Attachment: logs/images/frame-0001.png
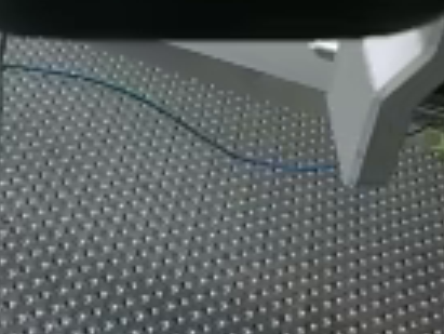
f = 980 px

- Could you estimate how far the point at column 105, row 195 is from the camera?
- 83.0 cm
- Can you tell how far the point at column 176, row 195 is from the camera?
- 86.1 cm
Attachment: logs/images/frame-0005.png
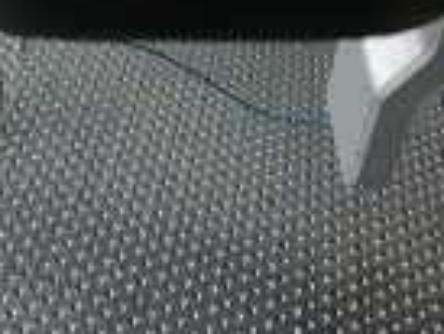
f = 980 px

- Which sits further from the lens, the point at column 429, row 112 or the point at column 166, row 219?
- the point at column 429, row 112
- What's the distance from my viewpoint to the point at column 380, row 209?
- 83.8 cm
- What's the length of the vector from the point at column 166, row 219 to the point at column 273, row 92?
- 23.6 cm
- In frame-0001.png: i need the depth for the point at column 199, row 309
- 75.4 cm
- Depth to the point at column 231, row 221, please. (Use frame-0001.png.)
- 85.5 cm
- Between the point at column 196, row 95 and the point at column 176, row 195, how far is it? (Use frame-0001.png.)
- 18.3 cm
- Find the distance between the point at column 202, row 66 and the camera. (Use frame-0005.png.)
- 96.2 cm
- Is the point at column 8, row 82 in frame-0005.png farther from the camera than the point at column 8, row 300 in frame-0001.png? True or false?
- true
